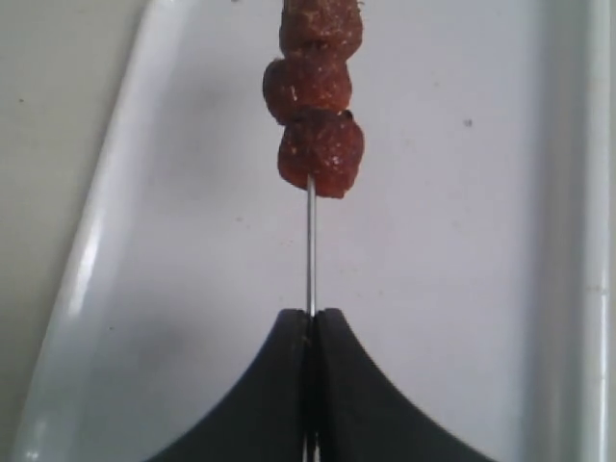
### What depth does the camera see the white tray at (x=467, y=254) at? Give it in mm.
160 mm

